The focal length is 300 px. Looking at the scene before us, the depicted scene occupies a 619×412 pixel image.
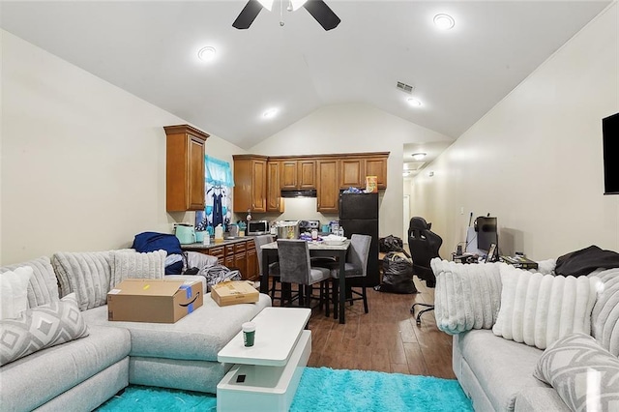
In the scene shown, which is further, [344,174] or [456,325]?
[344,174]

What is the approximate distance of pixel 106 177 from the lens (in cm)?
320

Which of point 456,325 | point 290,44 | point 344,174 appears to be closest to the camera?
point 456,325

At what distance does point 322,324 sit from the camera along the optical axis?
11.3 feet

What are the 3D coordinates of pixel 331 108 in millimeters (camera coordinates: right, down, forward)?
(471, -2102, 6594)

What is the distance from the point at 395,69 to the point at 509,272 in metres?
3.28

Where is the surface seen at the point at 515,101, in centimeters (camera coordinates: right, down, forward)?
(225, -114, 332)

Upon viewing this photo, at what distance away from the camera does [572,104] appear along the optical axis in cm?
238

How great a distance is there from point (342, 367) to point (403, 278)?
2637mm

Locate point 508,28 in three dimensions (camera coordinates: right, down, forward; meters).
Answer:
(1.73, -1.54, 2.65)

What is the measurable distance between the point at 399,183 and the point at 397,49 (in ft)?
9.70

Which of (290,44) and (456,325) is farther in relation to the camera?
(290,44)

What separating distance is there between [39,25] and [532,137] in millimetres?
4392

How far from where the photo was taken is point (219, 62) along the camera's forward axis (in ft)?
12.5

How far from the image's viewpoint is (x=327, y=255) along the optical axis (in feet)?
12.2

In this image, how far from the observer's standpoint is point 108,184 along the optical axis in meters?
3.22

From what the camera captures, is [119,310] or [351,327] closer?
[119,310]

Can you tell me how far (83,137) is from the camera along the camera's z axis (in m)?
2.93

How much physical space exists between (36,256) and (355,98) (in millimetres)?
5553

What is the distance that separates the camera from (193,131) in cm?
414

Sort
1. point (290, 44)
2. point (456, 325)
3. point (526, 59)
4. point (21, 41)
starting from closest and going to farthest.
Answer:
point (456, 325) < point (21, 41) < point (526, 59) < point (290, 44)

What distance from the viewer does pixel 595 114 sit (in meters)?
2.13

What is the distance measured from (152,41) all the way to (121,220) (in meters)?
1.91
